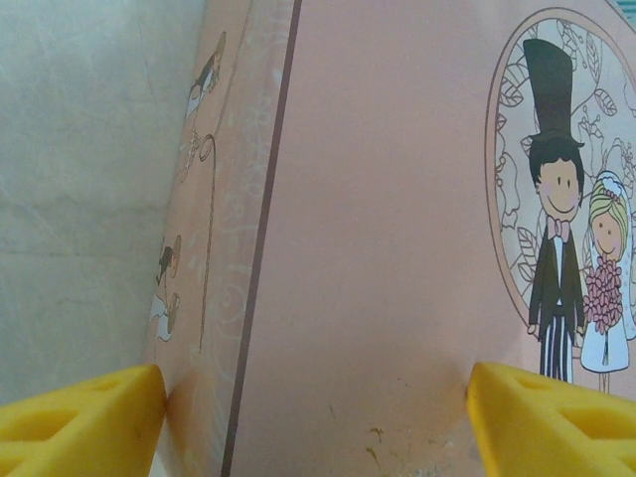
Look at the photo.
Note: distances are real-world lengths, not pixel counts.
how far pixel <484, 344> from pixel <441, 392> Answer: 1.9 centimetres
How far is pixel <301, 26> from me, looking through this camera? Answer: 8.3 centimetres
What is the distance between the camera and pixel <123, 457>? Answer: 7.5 centimetres
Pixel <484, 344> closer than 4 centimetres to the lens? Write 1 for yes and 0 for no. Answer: 0
